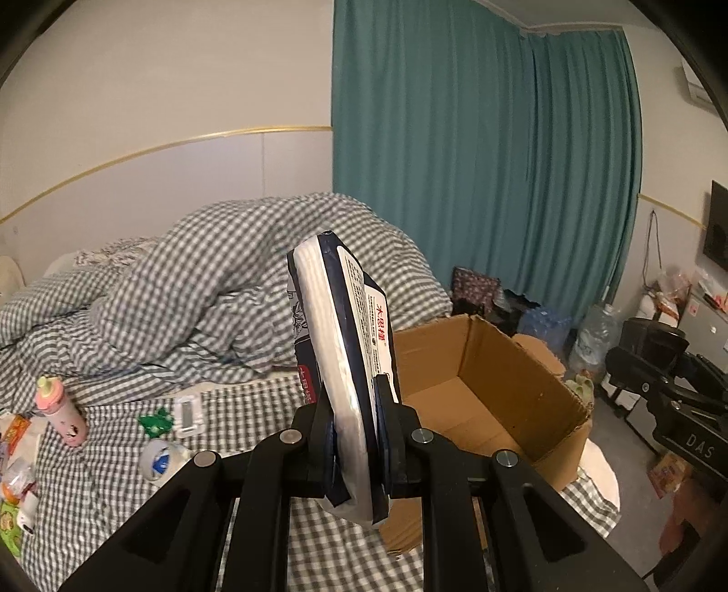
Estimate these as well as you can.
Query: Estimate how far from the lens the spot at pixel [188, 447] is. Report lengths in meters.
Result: 0.389 m from the camera.
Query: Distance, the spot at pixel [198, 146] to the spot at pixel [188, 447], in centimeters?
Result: Around 119.8 cm.
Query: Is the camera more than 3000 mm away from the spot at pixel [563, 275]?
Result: no
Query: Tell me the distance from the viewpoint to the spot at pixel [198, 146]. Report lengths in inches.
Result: Depth: 37.5 in.
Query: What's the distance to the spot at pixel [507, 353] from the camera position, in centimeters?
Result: It's about 39.4 cm away.
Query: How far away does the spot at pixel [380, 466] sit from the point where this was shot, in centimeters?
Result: About 8.6 cm from the camera.
